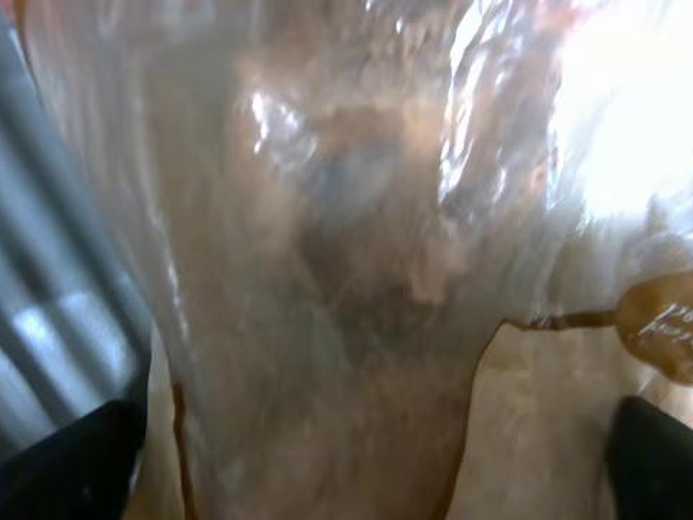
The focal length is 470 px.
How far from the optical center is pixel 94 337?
9.3 centimetres

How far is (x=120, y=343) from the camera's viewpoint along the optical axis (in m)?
0.09

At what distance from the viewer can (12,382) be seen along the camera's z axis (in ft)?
0.31

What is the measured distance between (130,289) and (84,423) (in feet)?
0.08

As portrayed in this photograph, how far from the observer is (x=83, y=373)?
3.75 inches

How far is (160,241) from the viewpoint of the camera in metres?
0.09

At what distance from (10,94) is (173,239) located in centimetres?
3.5

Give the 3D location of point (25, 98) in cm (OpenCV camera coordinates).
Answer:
(-5.3, -2.7, 7.9)

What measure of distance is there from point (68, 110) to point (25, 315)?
0.133ft

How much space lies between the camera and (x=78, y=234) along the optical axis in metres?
0.09

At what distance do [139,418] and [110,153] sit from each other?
50 mm

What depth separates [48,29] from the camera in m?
0.07

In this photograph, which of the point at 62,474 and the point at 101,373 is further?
the point at 101,373

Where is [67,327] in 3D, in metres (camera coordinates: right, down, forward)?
(-0.054, 0.013, 0.092)

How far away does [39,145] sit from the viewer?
8.1cm

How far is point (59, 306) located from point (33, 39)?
4.7 cm

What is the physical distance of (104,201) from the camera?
0.08 m

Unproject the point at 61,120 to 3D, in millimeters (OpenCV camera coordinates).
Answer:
(-48, -24, 80)

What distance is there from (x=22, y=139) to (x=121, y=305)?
33 millimetres
